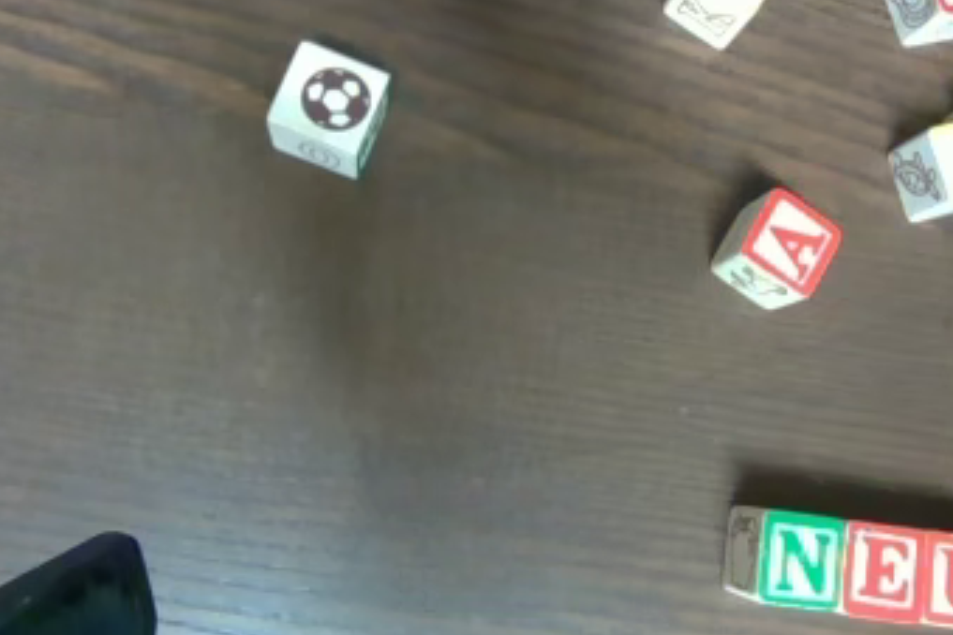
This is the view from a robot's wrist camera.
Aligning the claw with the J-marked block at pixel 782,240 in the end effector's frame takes 6.9 cm right and 5.9 cm down.
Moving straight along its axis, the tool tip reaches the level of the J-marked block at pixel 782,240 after 21.8 cm.
